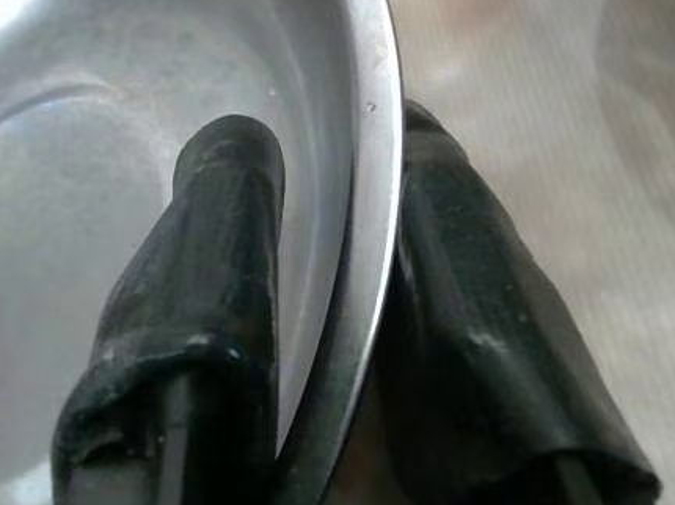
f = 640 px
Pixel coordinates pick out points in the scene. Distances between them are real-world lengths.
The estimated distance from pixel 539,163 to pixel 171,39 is 84 mm.
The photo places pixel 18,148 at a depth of 151 mm.
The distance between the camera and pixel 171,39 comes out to 136 mm.
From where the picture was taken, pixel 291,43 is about 109 mm away.
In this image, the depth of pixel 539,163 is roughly 102 mm.
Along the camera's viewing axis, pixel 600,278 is 91 mm out.
